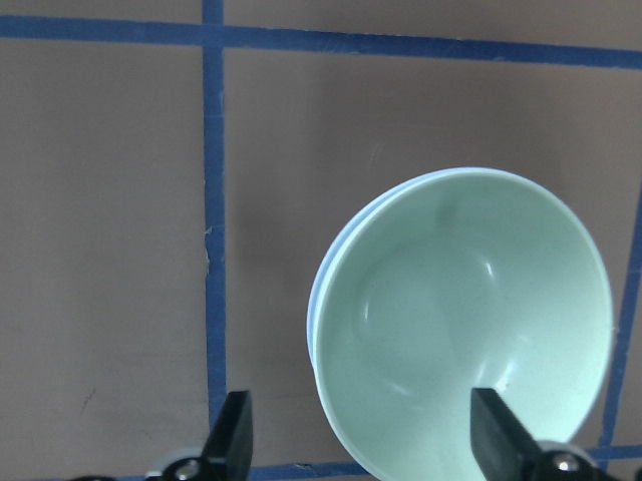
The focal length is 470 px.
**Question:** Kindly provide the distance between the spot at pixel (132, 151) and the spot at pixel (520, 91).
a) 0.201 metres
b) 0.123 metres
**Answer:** a

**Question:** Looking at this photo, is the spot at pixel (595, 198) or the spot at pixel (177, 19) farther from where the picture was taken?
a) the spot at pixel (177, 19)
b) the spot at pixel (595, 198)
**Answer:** b

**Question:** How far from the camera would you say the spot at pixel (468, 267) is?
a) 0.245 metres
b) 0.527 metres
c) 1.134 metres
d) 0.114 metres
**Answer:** a

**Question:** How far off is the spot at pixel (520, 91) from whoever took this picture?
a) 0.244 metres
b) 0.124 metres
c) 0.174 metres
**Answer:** a

